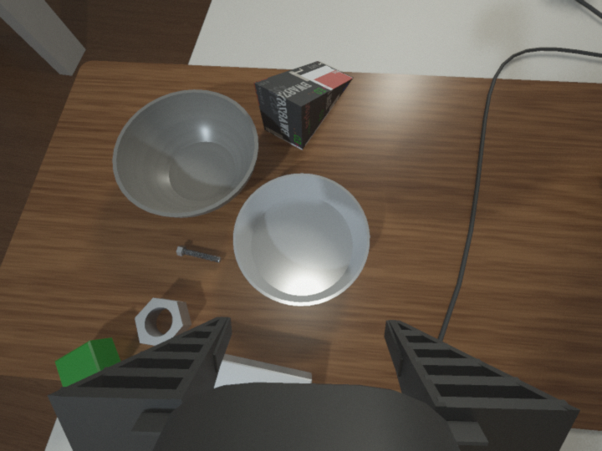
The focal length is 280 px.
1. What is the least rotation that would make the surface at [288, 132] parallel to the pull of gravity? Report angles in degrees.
0
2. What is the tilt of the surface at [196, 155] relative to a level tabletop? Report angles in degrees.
0
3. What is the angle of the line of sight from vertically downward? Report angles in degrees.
17
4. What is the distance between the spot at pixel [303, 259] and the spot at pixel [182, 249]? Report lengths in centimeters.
10.1
